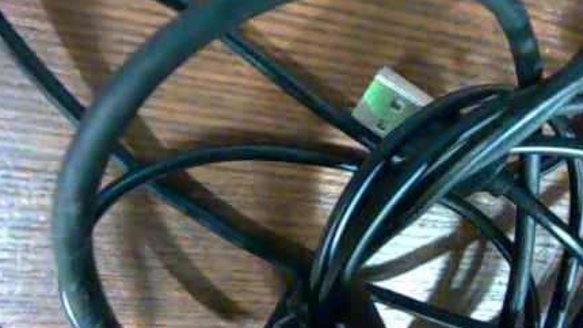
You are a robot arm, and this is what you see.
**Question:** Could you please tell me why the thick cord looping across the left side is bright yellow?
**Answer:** It isn't yellow; it's black or dark grey.

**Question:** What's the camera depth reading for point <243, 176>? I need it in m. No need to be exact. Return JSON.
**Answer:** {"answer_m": 0.09}

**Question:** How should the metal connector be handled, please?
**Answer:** Gently, without bending it or tugging its cable

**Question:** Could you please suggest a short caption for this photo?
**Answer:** Tangled cables on a wooden surface

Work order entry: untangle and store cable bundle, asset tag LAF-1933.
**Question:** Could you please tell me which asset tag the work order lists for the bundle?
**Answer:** The work order lists asset tag LAF-1933.

